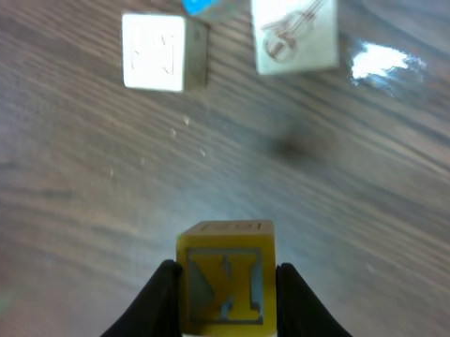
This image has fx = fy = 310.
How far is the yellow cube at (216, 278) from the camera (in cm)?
8.6
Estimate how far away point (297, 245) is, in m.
0.172
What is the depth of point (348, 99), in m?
0.144
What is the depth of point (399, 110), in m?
0.140
